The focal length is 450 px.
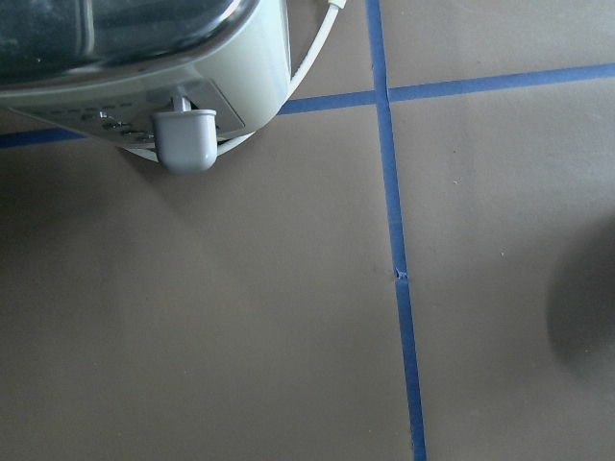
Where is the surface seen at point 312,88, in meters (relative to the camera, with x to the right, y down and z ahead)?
(0.004, -0.106, 0.329)

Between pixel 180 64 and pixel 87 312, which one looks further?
pixel 87 312

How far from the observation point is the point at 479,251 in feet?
1.097

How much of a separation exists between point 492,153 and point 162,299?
269mm

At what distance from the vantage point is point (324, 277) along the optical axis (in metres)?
0.336

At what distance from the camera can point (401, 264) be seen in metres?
0.335

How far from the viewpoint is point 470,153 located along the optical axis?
33.1 cm

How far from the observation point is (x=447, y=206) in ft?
1.092

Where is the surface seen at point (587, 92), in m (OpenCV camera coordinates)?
(0.207, -0.104, 0.329)

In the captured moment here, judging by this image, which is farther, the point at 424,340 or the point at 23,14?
the point at 424,340

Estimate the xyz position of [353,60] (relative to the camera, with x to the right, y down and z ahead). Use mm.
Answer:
(33, -127, 328)

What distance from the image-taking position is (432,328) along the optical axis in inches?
13.27

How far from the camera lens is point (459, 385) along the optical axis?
339 mm

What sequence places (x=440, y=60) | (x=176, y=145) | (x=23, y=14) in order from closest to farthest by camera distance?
(x=23, y=14) → (x=176, y=145) → (x=440, y=60)

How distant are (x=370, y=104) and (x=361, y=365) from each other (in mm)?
196

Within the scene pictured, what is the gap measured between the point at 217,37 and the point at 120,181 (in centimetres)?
20.8

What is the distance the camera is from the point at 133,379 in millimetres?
340

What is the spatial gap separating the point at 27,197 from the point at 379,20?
0.292 meters

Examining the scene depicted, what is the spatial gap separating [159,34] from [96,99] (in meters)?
0.046

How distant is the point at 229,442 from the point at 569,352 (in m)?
0.267

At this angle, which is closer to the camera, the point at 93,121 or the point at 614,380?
the point at 93,121

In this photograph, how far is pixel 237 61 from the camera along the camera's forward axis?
18.4 cm

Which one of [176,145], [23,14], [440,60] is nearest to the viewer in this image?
[23,14]
